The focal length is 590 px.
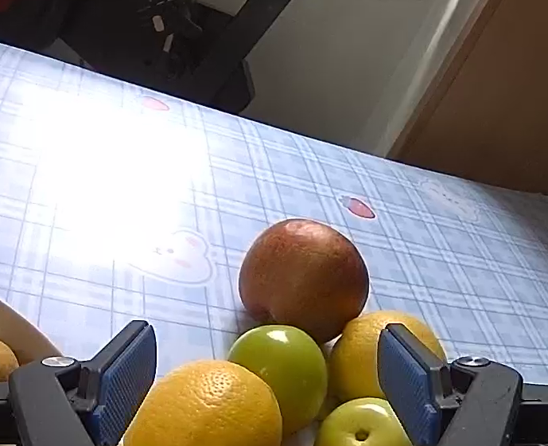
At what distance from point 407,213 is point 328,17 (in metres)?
0.89

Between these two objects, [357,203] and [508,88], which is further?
[508,88]

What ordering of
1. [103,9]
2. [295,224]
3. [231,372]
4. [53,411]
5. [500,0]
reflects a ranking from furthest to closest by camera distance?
[103,9], [500,0], [295,224], [231,372], [53,411]

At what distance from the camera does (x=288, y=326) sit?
0.27 m

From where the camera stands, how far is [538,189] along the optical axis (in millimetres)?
725

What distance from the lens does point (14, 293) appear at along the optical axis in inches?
10.22

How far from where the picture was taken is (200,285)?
0.32m

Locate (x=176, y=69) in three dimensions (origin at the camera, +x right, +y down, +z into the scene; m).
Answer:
(-0.180, -0.282, 1.064)

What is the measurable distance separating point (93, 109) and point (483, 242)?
13.88 inches

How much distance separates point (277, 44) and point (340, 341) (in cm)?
113.7

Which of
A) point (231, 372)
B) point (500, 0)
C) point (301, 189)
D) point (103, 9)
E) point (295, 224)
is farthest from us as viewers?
point (103, 9)

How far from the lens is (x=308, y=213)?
426mm

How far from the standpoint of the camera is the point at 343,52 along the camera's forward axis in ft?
4.28

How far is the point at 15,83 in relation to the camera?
0.40m

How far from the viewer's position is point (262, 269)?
29.5 cm

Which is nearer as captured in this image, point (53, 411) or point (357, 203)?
point (53, 411)

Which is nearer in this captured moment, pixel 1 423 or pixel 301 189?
pixel 1 423

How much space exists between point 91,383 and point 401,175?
492mm

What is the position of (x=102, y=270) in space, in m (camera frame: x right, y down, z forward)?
(-0.089, 0.025, 0.298)

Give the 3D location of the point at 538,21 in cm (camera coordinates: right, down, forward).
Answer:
(31.2, -23.4, 62.0)

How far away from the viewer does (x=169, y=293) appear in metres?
0.31

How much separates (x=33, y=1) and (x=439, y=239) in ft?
3.20

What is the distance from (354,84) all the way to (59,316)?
3.832 ft
